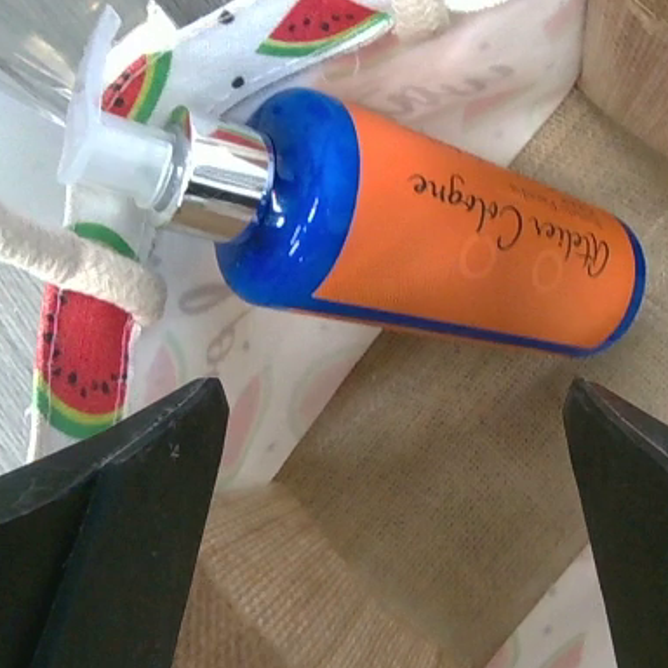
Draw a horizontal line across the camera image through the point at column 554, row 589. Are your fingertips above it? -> Yes.
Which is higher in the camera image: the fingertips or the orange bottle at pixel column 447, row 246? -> The orange bottle at pixel column 447, row 246.
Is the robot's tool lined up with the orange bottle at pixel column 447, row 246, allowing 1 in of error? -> yes
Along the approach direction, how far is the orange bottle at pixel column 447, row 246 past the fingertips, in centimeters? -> About 4.4 cm.
